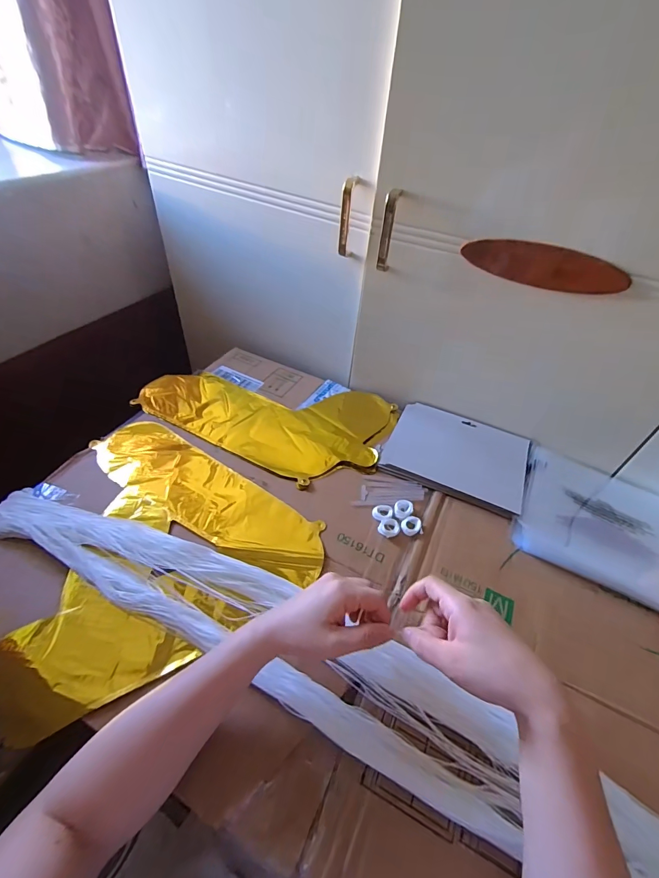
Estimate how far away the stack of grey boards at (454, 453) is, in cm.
60.7
